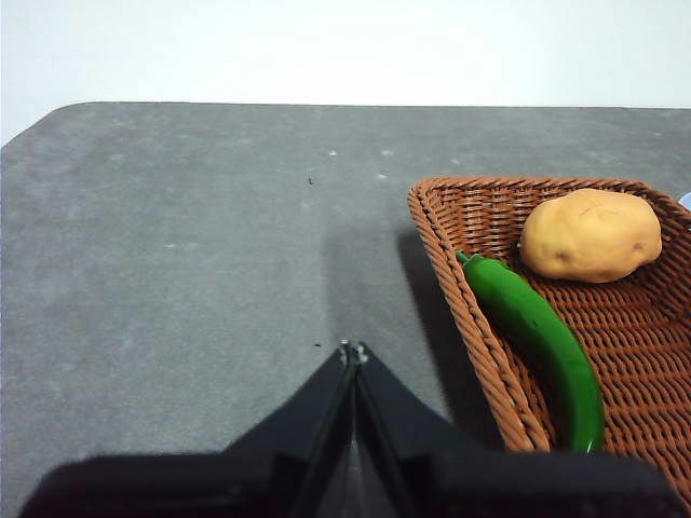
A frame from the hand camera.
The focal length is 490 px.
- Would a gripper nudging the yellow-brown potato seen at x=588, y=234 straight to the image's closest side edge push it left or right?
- Right.
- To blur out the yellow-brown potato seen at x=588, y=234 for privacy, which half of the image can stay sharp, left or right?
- Left.
